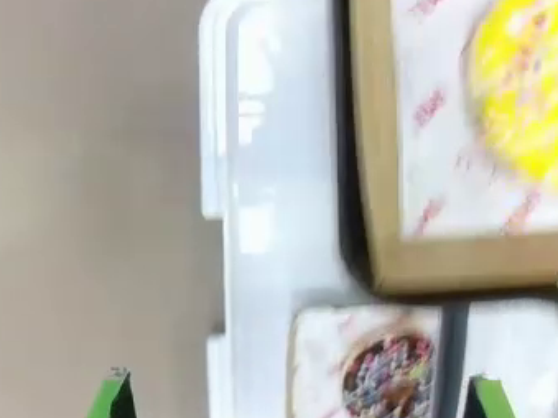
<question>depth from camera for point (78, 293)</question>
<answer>474 millimetres, roughly.</answer>
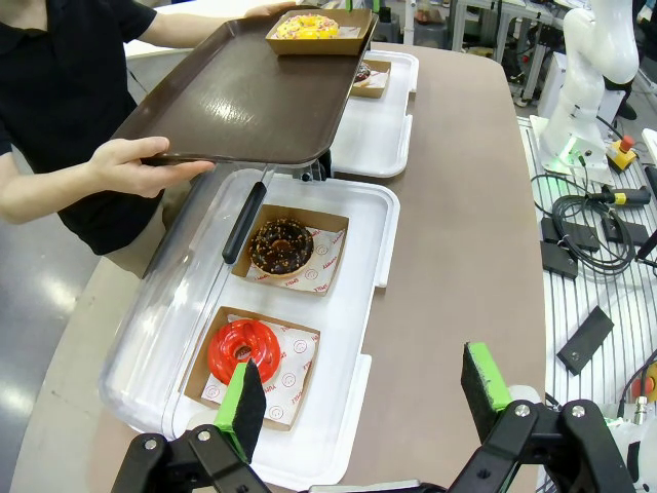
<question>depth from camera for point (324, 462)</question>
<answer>384 millimetres, roughly.</answer>
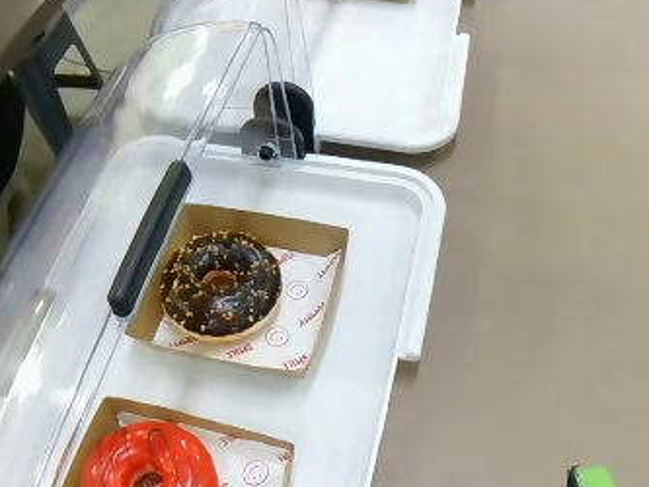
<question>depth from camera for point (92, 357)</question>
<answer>334 millimetres, roughly.</answer>
